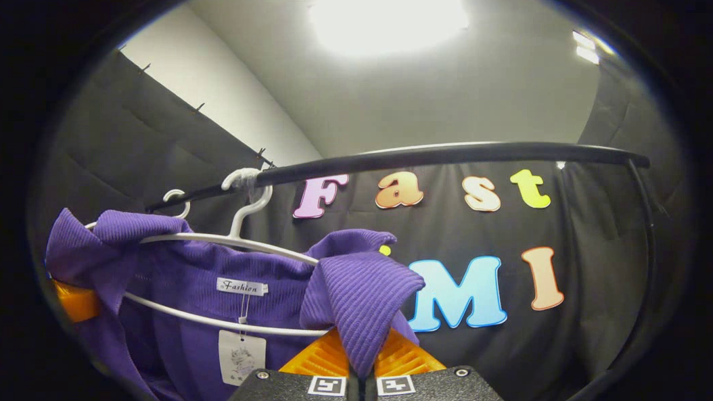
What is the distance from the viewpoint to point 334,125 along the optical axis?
2515 millimetres

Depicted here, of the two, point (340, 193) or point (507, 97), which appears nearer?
point (340, 193)

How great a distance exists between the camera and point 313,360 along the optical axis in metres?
0.079

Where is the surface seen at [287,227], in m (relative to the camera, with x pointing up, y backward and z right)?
(-0.155, -1.082, -0.362)

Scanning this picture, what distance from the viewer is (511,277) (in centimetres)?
57.9

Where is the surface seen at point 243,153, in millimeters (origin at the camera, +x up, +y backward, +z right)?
(360, -1256, -738)

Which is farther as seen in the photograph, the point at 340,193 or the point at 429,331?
the point at 340,193

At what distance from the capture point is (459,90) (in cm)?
170.5

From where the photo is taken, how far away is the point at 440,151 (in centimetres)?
15.3

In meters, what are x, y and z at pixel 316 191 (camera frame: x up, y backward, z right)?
(0.057, -1.186, -0.222)

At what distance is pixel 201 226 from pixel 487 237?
1280 millimetres

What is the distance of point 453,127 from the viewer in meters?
2.215

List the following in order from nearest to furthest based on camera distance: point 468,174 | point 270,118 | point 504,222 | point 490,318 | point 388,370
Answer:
point 388,370 < point 490,318 < point 504,222 < point 468,174 < point 270,118

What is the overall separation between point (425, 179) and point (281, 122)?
6.410 ft

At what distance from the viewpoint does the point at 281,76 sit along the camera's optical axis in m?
1.817

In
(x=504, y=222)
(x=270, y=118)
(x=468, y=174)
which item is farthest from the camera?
(x=270, y=118)

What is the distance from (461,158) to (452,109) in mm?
2322

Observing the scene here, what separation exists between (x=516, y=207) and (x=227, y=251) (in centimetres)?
102.7

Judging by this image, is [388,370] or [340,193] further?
[340,193]

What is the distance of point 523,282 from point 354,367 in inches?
31.29

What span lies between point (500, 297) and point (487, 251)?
0.692ft

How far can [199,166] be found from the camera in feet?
2.975

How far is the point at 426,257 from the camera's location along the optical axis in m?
0.760
